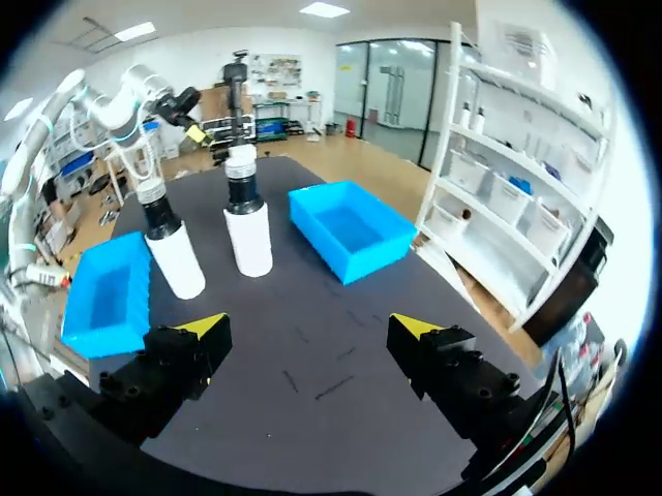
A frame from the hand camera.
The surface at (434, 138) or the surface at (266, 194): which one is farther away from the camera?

the surface at (434, 138)

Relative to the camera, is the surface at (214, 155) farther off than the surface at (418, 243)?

yes

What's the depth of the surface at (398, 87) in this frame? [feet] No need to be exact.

10 feet

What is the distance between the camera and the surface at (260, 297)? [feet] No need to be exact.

1 foot

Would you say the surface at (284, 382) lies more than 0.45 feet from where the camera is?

yes

